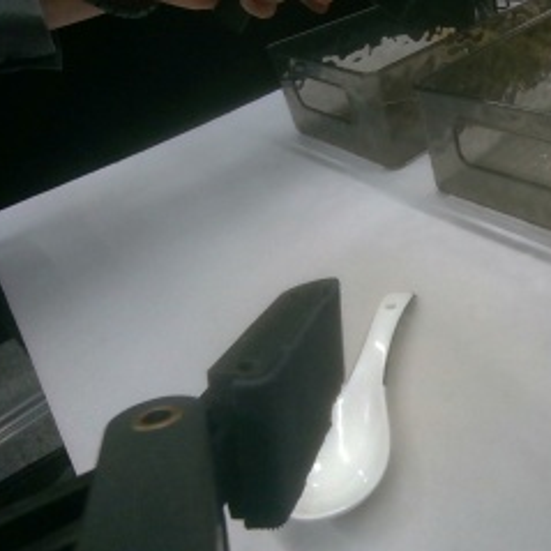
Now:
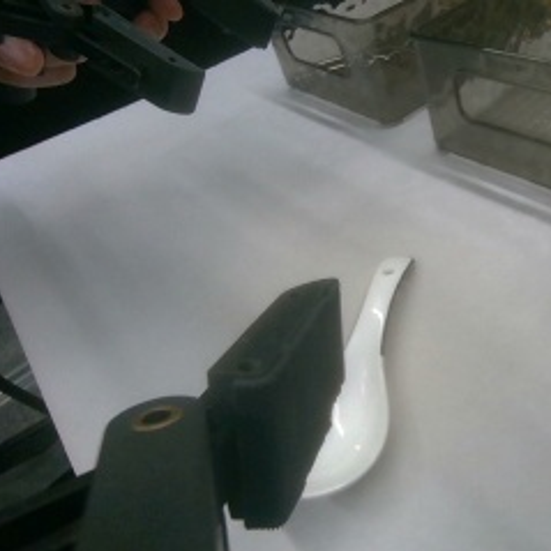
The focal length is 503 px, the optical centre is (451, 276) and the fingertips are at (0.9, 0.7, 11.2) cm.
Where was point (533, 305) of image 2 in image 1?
[529, 337]
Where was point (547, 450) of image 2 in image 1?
[543, 474]
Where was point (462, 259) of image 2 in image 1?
[461, 294]
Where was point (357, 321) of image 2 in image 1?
[359, 355]
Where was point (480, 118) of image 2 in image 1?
[478, 163]
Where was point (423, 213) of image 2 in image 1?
[424, 251]
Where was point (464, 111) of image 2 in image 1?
[463, 156]
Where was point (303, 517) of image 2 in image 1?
[305, 539]
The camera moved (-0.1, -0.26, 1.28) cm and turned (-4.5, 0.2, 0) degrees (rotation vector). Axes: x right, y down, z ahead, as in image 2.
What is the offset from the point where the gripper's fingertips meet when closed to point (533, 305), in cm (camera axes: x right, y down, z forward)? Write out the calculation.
In image 1: (529, 337)
Lens distortion: small
Corrected for the turn = (529, 337) rotated by (4.5, -0.2, 0) degrees = (527, 297)
Parallax in y = 297 − 305 = -8 px, too small to triangulate
Estimated depth ≈ 23.6 cm
Right of the camera = (x − centre x) × depth ÷ focal length = (533 − 451) × 23.6 ÷ 503 = 3.8 cm
Down from the camera = (y − centre y) × depth ÷ focal length = (305 − 276) × 23.6 ÷ 503 = 1.4 cm
From the fingertips = (right, down, depth) − fingertips = (3.8, 1.4, 23.6) − (0.9, 0.7, 11.2) = (2.9, 0.7, 12.4) cm
If I closed now, would that point be between the fingertips? no
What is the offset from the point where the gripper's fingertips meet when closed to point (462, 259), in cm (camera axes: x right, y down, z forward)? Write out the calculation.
In image 1: (461, 294)
Lens distortion: small
Corrected for the turn = (461, 294) rotated by (4.5, -0.2, 0) degrees = (459, 254)
Parallax in y = 254 − 259 = -5 px, too small to triangulate
Estimated depth ≈ 26.4 cm
Right of the camera = (x − centre x) × depth ÷ focal length = (462 − 451) × 26.4 ÷ 503 = 0.6 cm
Down from the camera = (y − centre y) × depth ÷ focal length = (259 − 276) × 26.4 ÷ 503 = -0.9 cm
From the fingertips = (right, down, depth) − fingertips = (0.6, -0.9, 26.4) − (0.9, 0.7, 11.2) = (-0.3, -1.6, 15.2) cm
If I closed now, would that point be between the fingertips? no
